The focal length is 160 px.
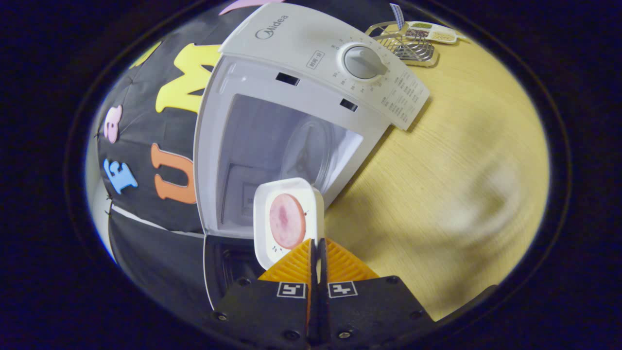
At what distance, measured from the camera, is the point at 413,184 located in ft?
0.47

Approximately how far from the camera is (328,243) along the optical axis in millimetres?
127

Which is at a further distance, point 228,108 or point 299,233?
point 299,233

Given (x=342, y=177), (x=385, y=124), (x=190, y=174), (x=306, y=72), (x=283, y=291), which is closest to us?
(x=283, y=291)

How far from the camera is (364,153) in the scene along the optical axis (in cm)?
20.9

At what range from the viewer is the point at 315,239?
0.433 feet

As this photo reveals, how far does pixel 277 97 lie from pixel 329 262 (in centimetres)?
16.0

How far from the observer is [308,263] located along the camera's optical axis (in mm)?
97

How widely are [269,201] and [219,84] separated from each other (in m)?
0.18

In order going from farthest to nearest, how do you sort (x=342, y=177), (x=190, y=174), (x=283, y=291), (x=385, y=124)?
(x=190, y=174), (x=342, y=177), (x=385, y=124), (x=283, y=291)

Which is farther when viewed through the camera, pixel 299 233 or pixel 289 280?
pixel 299 233

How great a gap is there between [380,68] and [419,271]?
0.721 feet

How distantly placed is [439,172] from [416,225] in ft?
0.21

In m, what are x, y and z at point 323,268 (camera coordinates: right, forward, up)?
(0.008, 0.090, -0.068)

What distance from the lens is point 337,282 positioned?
0.07 metres

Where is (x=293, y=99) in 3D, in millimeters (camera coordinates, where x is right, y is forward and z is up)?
(-17, 129, 84)

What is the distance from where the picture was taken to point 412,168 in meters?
0.15

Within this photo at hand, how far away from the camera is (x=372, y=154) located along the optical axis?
0.21 metres

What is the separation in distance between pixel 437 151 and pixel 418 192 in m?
0.05

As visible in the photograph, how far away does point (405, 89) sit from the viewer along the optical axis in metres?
0.11

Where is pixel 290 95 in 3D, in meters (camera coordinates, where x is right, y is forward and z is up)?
(-0.019, 0.125, 0.087)

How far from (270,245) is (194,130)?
523 millimetres

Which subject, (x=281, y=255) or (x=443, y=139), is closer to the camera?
(x=443, y=139)
